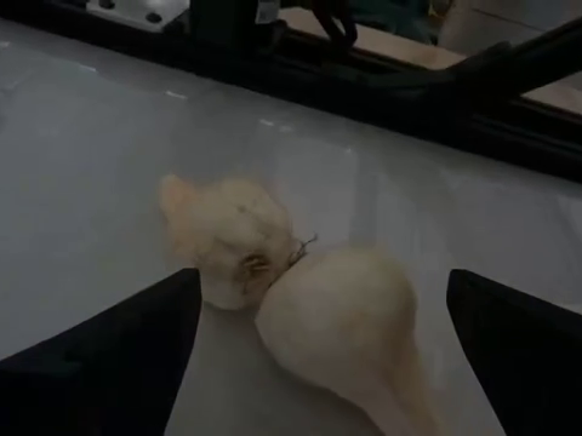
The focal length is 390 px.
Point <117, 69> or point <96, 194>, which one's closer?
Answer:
point <96, 194>
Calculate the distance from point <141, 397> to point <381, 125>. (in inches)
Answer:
about 8.2 inches
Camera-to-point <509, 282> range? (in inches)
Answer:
about 6.6 inches
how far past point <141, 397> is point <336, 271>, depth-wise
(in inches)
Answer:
about 1.3 inches
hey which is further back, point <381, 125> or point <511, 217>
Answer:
point <381, 125>
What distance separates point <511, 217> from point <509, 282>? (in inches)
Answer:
about 1.8 inches
